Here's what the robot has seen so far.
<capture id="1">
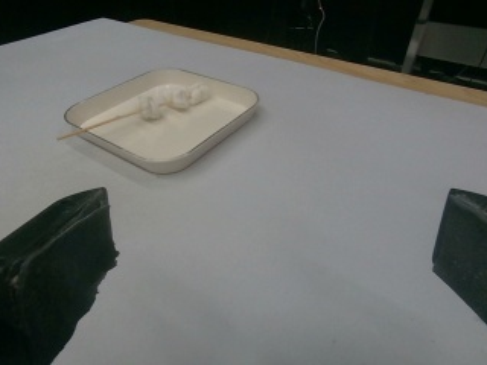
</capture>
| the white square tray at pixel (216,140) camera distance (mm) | 291 |
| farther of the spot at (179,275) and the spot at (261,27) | spot at (261,27) |
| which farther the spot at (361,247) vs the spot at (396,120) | spot at (396,120) |
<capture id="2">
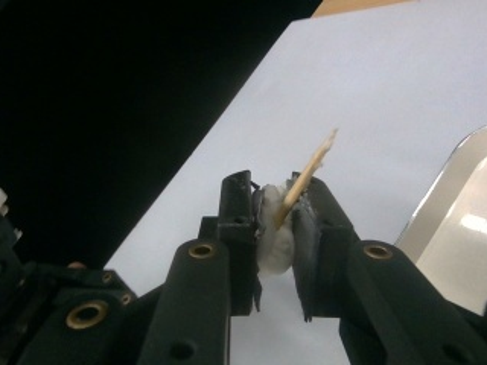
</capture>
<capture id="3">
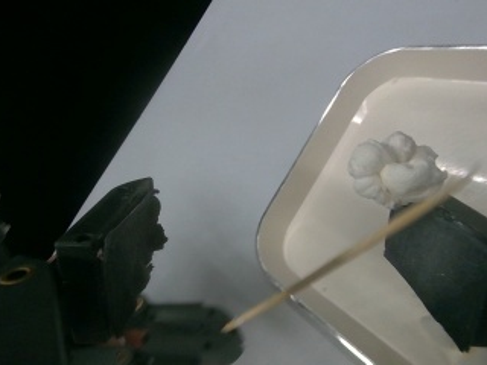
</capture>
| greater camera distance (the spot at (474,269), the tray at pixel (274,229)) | tray at pixel (274,229) |
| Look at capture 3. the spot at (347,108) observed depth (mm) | 209 |
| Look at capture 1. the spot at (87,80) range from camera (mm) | 414 |
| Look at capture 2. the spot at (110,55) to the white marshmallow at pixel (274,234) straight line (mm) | 716 |
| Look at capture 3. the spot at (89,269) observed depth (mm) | 66 |
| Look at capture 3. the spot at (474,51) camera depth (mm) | 159 |
